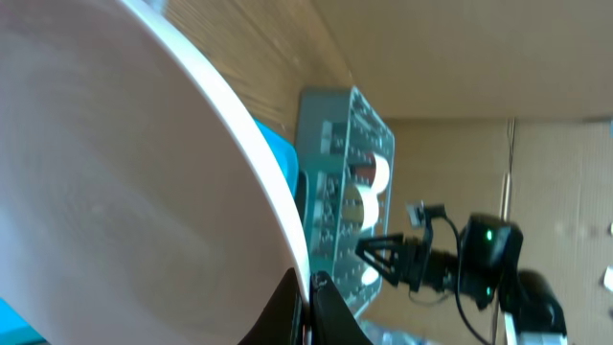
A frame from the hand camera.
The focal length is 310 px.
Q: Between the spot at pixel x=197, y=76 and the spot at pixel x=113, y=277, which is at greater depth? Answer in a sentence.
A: Comparing how far the spot at pixel x=197, y=76 and the spot at pixel x=113, y=277 are from the camera, the farther is the spot at pixel x=113, y=277.
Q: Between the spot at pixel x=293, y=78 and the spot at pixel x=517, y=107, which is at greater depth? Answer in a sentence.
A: Comparing how far the spot at pixel x=293, y=78 and the spot at pixel x=517, y=107 are from the camera, the farther is the spot at pixel x=517, y=107.
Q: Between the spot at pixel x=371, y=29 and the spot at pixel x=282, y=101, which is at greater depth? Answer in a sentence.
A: Comparing how far the spot at pixel x=371, y=29 and the spot at pixel x=282, y=101 are from the camera, the farther is the spot at pixel x=371, y=29.
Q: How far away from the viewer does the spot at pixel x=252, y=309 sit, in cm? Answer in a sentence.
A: The distance between the lens and the spot at pixel x=252, y=309 is 10.6 cm.
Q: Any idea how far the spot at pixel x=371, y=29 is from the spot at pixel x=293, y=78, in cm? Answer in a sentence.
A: A straight line from the spot at pixel x=371, y=29 to the spot at pixel x=293, y=78 would be 24.1 cm long.
